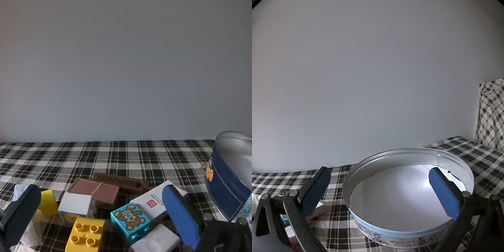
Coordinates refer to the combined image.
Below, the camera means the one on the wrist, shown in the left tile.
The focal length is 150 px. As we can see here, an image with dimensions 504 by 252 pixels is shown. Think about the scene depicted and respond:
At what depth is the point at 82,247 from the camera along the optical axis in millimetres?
96

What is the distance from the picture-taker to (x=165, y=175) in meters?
0.260

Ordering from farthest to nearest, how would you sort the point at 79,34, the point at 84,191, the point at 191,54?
the point at 191,54, the point at 79,34, the point at 84,191

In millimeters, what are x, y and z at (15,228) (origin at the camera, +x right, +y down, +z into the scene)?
(-58, 55, 47)

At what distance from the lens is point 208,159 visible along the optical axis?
0.311m

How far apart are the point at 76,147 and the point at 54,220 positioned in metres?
0.225

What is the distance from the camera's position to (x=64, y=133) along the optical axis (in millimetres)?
392

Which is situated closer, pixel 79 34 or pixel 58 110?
pixel 79 34

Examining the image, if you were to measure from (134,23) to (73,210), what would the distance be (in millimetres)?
403

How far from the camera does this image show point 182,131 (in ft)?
1.318

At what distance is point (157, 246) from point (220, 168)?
144mm

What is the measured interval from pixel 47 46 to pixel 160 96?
326mm

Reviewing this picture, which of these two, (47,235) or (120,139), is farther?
(120,139)

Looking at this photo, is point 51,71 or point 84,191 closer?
point 84,191

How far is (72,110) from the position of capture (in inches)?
14.64

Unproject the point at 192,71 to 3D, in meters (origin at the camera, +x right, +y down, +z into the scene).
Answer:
(0.183, -0.147, 0.347)

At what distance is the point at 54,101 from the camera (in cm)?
36.1

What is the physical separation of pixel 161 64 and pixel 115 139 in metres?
0.235

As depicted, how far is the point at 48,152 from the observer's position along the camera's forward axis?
0.339m

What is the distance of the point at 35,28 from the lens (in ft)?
0.934

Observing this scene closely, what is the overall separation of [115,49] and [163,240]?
377 mm

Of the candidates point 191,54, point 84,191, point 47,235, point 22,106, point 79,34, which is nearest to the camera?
point 47,235

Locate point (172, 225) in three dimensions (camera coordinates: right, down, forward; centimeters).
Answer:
(6.9, 12.8, 15.8)
